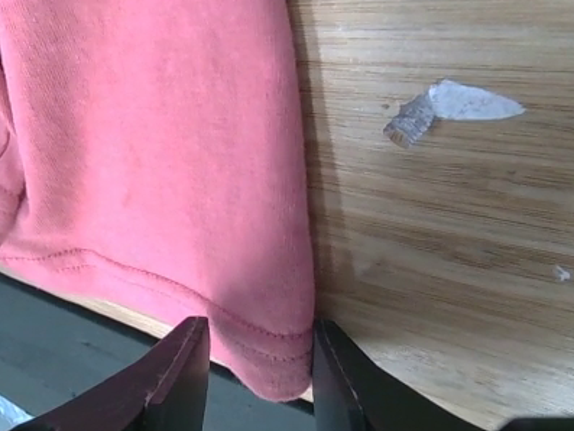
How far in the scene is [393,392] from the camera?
93mm

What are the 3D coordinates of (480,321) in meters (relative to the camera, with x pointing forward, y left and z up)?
(0.120, -0.041, -0.023)

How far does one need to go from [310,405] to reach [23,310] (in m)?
0.161

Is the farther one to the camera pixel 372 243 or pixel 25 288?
pixel 25 288

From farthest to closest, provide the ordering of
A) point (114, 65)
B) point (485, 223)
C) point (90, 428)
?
point (114, 65), point (485, 223), point (90, 428)

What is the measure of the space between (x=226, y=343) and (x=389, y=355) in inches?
1.76

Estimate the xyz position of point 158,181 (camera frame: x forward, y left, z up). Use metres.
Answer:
(0.148, 0.033, 0.009)

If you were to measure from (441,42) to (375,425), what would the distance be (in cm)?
6.4

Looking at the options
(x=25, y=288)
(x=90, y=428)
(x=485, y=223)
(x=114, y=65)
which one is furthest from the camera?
(x=25, y=288)

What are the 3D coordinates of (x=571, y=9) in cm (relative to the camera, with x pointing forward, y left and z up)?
(8.7, -4.2, 3.0)

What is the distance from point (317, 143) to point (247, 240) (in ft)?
0.098

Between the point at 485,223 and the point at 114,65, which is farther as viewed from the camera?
the point at 114,65

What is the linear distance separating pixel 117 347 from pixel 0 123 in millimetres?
96

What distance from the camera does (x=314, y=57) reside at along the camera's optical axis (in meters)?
0.115

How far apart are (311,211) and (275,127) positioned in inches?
0.91

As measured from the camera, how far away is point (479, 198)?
108 mm

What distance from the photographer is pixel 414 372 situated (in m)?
0.137

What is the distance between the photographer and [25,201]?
0.183 metres

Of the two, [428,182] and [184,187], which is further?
[184,187]

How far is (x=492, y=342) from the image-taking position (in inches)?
4.74

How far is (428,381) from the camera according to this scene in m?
0.136

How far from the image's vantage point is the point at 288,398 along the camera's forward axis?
0.507 ft

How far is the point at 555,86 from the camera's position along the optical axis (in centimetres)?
9.2
